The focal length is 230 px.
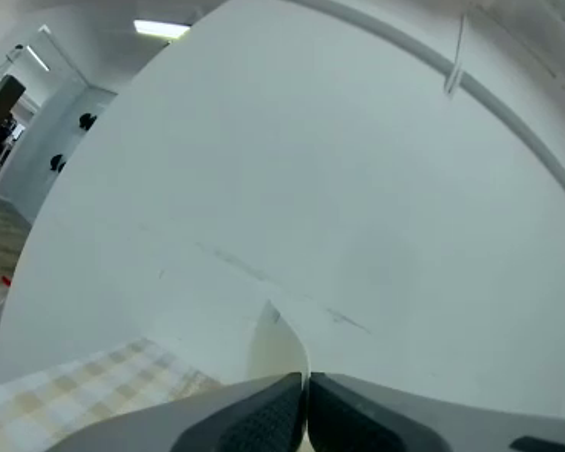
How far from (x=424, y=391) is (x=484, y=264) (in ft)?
1.441

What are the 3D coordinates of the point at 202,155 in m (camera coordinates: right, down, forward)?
(-0.221, -0.200, 0.633)

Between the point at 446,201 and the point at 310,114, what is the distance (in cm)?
49.4

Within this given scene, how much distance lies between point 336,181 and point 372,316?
1.220 feet

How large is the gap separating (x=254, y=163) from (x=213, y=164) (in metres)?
0.113

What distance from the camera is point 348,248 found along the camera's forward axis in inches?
22.58

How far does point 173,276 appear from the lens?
0.543m

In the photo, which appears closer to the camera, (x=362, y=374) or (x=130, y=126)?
(x=362, y=374)

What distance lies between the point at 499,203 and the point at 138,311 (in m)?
1.193

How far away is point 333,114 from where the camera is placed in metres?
0.683

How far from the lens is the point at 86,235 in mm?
565

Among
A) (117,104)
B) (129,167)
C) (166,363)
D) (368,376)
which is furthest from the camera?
(117,104)

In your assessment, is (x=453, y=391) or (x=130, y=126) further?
(x=130, y=126)

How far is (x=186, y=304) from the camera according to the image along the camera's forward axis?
1.725 feet

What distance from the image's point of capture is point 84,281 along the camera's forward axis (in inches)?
20.87

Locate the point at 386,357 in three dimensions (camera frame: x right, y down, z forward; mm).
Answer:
(270, 336, 498)

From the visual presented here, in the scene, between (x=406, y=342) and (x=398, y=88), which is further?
(x=398, y=88)

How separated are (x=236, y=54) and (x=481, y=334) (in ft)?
4.060

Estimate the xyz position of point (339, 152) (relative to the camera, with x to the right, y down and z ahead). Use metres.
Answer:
(0.159, -0.213, 0.647)

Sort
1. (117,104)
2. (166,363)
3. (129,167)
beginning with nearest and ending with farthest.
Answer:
(166,363) < (129,167) < (117,104)

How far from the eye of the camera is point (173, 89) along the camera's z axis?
0.699 m

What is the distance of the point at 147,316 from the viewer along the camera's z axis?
513 millimetres

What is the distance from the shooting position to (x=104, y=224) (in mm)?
575
